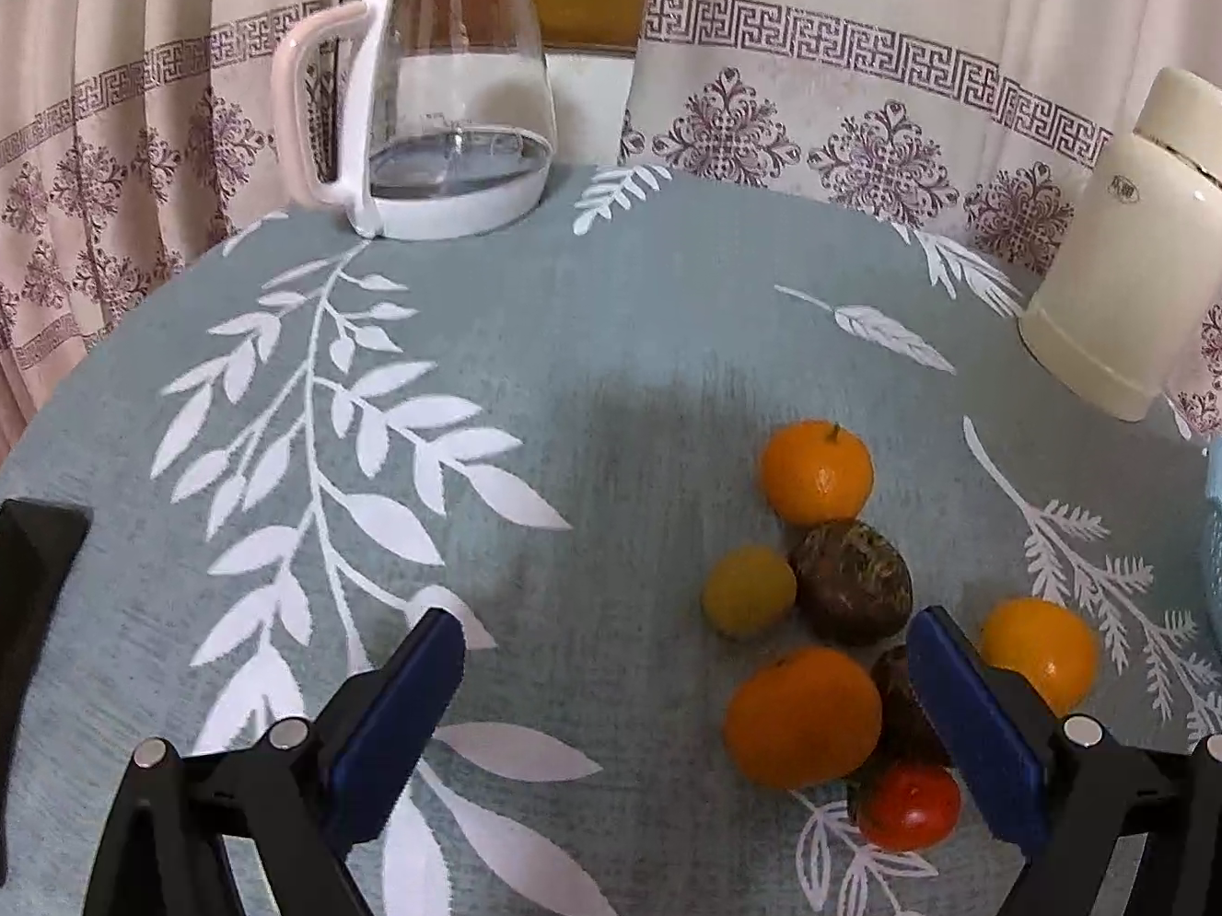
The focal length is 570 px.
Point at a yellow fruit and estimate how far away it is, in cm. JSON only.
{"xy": [749, 593], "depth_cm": 15.6}
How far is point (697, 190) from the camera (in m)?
0.417
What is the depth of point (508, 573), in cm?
16.6
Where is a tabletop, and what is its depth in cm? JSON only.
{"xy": [596, 333], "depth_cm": 26.0}
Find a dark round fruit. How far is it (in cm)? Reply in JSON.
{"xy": [855, 584], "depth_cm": 16.1}
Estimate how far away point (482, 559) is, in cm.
16.7
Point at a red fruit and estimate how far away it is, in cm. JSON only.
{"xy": [910, 803], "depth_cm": 11.2}
